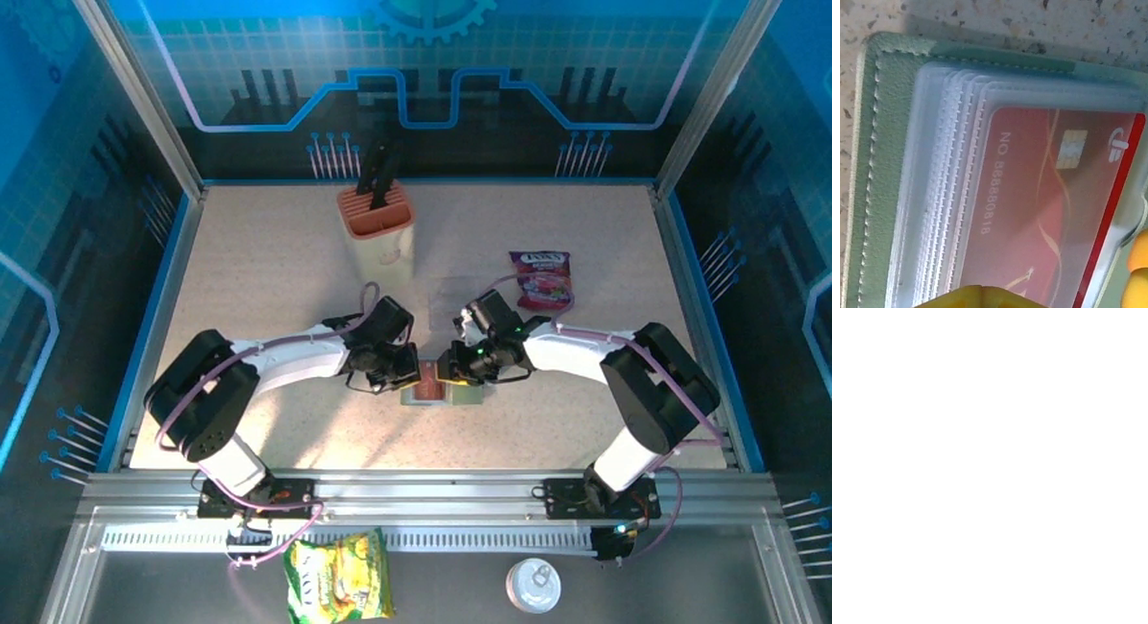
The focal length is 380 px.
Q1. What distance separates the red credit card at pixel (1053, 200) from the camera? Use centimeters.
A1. About 10.2 cm from the camera.

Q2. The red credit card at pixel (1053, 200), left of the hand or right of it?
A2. It's right for the red credit card at pixel (1053, 200).

